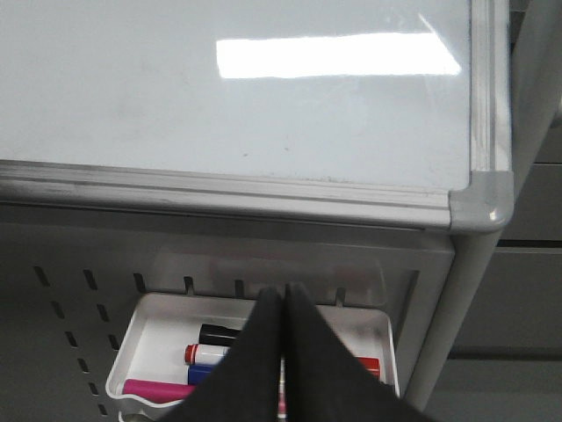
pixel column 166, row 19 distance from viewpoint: 24.6 cm
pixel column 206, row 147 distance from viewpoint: 23.5 cm
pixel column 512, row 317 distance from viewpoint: 101.0 cm
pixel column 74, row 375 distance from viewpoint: 44.1 cm
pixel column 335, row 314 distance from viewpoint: 35.6 cm
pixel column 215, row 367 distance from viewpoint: 7.6 cm
